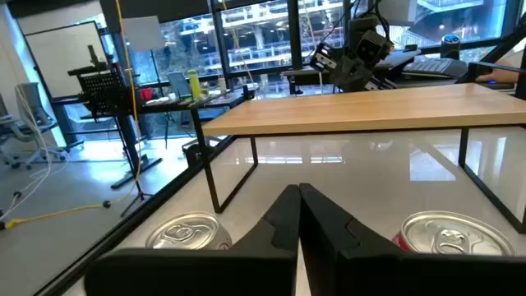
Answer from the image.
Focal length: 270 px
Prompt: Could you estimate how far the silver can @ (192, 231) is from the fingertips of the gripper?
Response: 11.1 cm

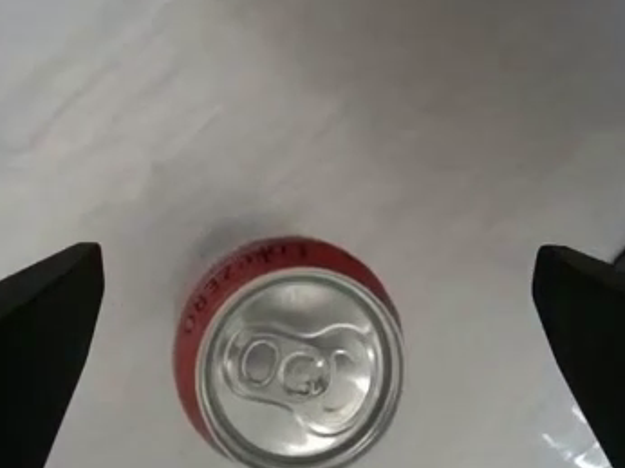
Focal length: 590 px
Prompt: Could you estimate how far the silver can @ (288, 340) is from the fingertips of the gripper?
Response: 4.5 cm

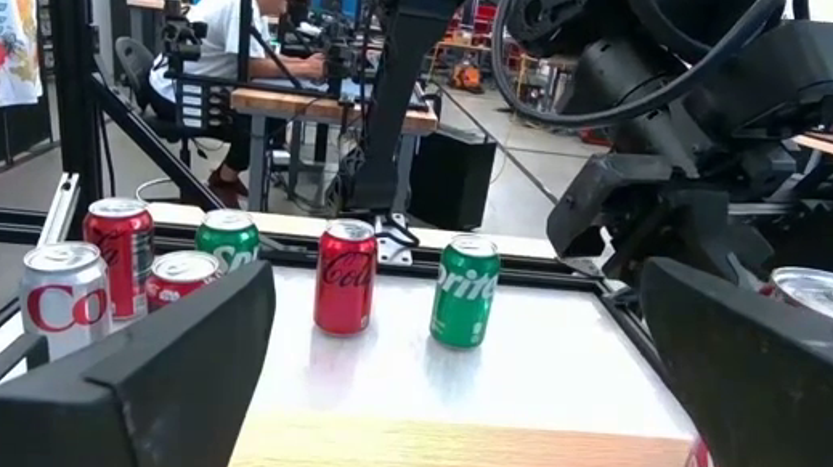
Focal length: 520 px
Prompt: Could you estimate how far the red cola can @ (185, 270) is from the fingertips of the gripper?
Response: 40.4 cm

